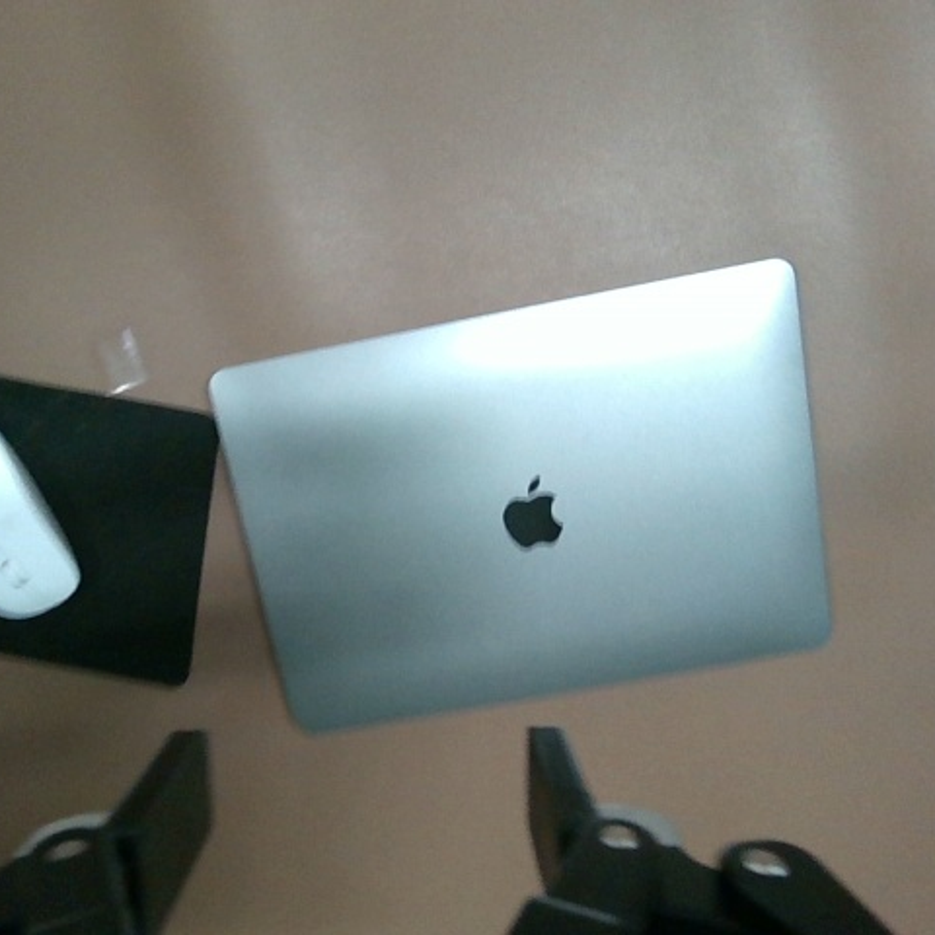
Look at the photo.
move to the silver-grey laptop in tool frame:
Right 8.0 cm, up 3.0 cm, forward 24.2 cm
